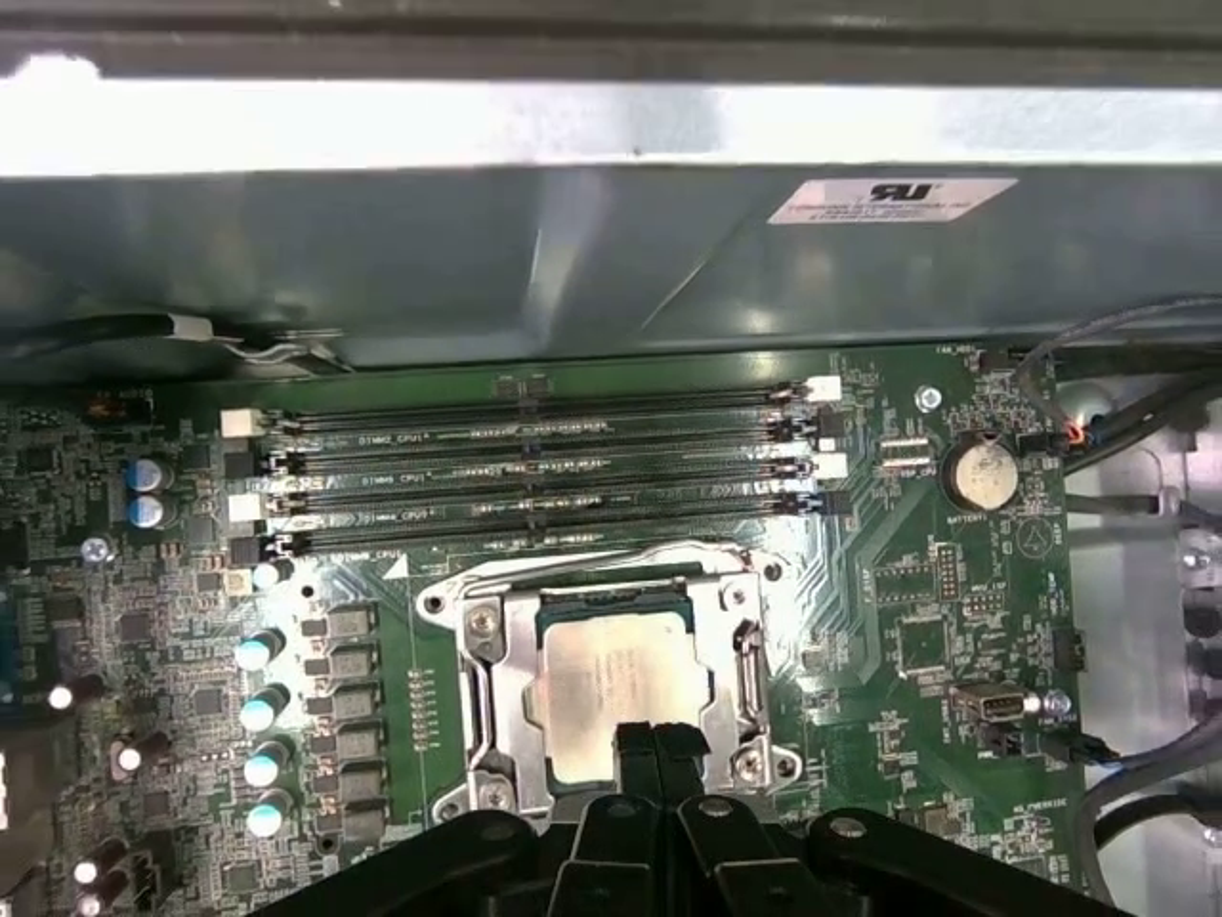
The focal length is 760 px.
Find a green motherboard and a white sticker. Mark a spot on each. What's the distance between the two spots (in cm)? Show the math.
Green motherboard: at (180, 520), depth ≈ 19.3 cm
White sticker: at (837, 199), depth ≈ 10.3 cm
Difference across the image ≈ 14.9 cm
Depth difference = 19.3 - 10.3 = 9.0 cm
Total distance = √(difference across the image² + depth difference²) = √(14.9² + 9.0²) = 17.4 cm
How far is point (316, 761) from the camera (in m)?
0.20
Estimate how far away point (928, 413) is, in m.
0.22
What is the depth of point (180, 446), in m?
0.19
